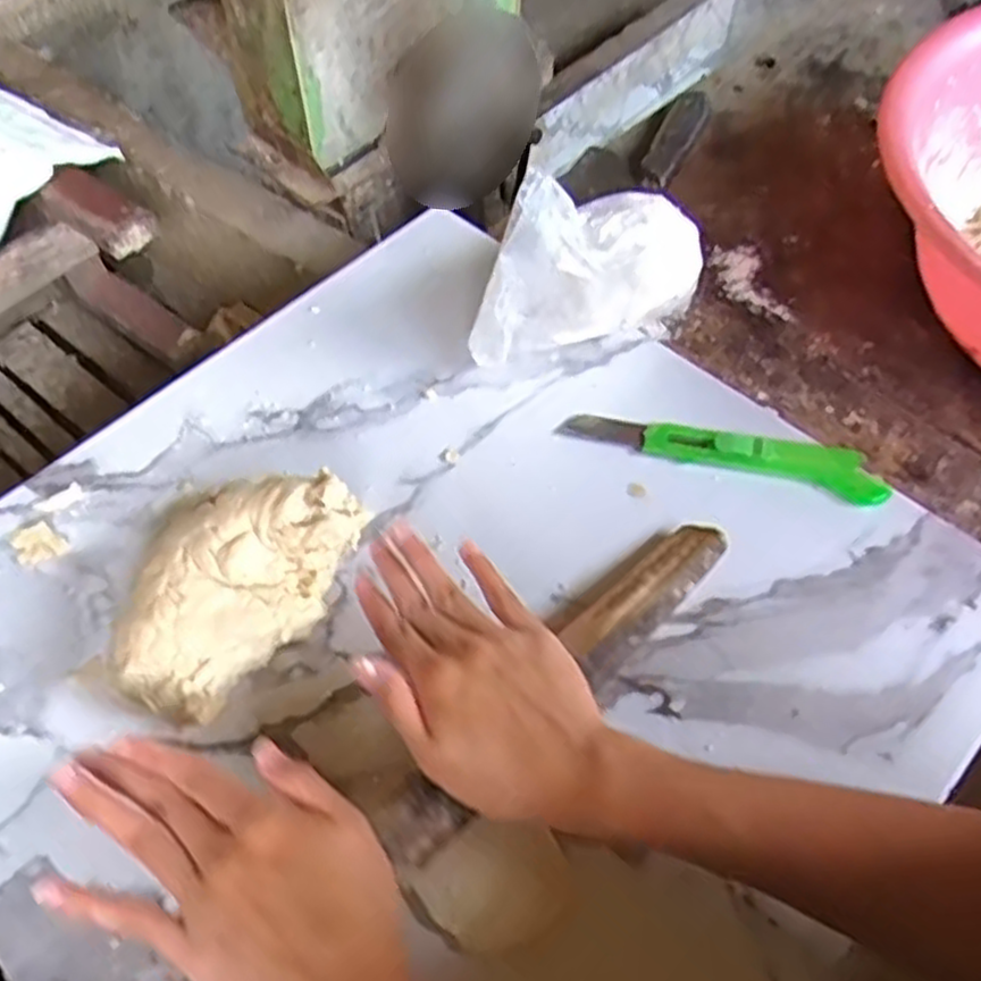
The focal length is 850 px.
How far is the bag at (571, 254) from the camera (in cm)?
53.4
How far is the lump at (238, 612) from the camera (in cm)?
45.0
